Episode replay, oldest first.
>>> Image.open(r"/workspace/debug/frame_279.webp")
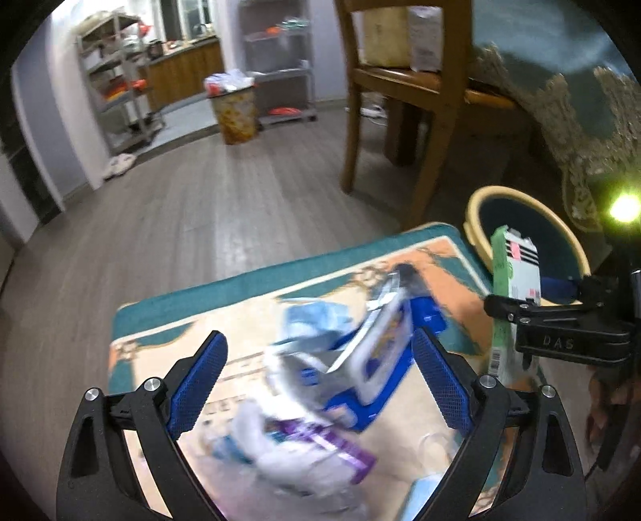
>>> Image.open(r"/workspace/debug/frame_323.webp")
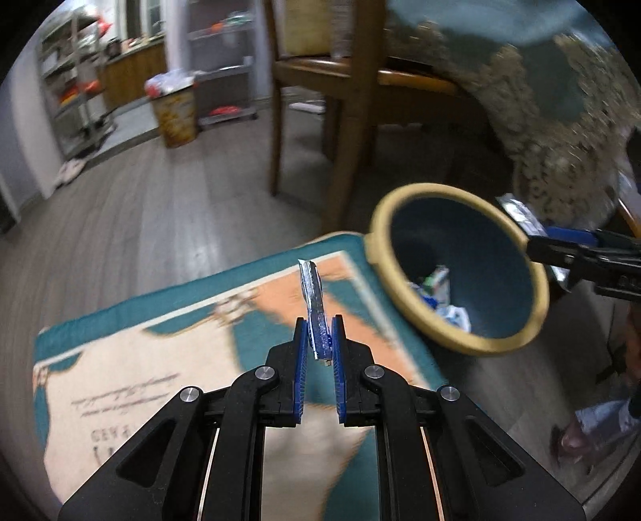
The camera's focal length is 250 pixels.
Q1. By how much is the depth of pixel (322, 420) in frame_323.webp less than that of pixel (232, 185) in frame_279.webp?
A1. 68.0 cm

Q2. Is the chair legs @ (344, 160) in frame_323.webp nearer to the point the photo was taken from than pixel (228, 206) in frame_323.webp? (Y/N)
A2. Y

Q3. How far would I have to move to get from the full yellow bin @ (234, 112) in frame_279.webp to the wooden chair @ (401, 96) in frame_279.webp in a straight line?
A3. 91.5 cm

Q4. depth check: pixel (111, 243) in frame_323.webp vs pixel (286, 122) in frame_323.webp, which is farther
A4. pixel (286, 122) in frame_323.webp

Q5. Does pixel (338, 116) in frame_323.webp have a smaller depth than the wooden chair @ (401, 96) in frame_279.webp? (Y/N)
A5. N

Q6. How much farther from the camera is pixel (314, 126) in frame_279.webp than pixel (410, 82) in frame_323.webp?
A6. 92.2 cm

